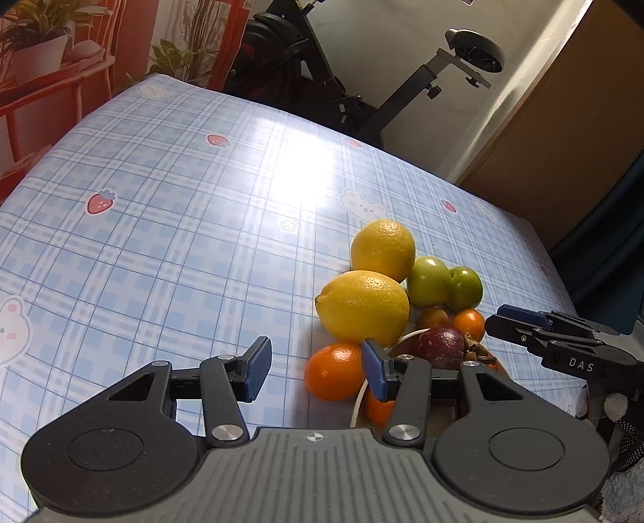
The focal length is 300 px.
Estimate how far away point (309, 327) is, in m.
0.212
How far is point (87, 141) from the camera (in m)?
0.222
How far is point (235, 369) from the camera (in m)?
0.099
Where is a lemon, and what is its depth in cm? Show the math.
Location: (358, 305)
Endpoints: (314, 300), (409, 312)
Apparent size = sqrt((409 - 314)**2 + (312 - 300)**2) = 96 px
Physical size ~ 6.4 cm
Distance from the camera = focal length * physical size / apparent size = 300 * 6.4 / 96 = 20.0 cm
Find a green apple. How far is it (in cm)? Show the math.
Location: (428, 280)
Endpoints: (429, 256), (429, 306)
Apparent size = 306 - 256 = 50 px
Physical size ~ 4.3 cm
Distance from the camera = focal length * physical size / apparent size = 300 * 4.3 / 50 = 25.8 cm
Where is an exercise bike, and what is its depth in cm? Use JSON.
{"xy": [278, 40], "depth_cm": 84.2}
